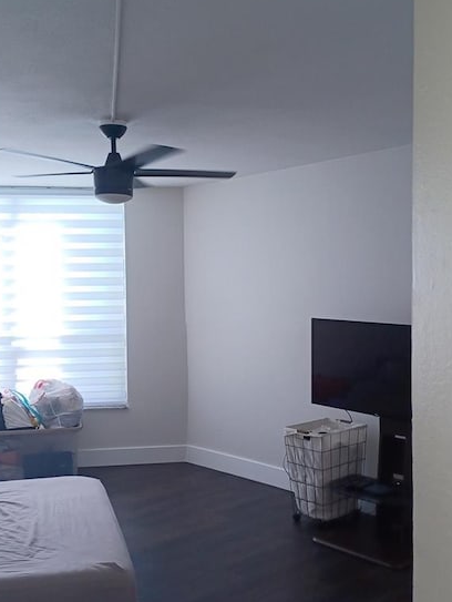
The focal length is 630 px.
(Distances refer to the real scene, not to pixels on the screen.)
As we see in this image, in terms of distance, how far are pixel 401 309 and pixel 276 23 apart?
266cm

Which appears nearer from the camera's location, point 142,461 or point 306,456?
point 306,456

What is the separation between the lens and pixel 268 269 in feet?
17.4

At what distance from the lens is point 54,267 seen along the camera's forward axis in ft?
18.8

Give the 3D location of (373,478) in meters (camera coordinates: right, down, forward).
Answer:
(1.01, 1.21, 4.40)

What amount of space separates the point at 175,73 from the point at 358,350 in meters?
2.32

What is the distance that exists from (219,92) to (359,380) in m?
2.17

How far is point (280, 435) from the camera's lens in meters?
5.23

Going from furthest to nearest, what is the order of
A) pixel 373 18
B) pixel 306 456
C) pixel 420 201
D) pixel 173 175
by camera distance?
pixel 306 456 > pixel 173 175 > pixel 373 18 > pixel 420 201

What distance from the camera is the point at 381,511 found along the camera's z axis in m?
4.46

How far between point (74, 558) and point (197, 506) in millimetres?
2126

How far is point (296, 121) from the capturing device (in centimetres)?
354

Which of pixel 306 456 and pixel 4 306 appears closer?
pixel 306 456

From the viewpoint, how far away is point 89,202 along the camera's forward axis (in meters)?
5.80

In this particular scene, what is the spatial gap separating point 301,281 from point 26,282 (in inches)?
98.0

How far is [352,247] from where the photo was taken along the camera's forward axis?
4.72 meters

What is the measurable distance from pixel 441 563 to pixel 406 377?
335cm

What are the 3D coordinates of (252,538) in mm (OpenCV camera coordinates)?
(171, 1579, 4208)

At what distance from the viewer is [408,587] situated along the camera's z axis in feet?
11.5

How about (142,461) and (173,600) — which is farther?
(142,461)

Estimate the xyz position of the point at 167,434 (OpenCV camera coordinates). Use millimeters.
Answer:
(-556, 1268, 5987)

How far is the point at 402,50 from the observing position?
2479 mm

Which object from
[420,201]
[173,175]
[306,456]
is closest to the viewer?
[420,201]
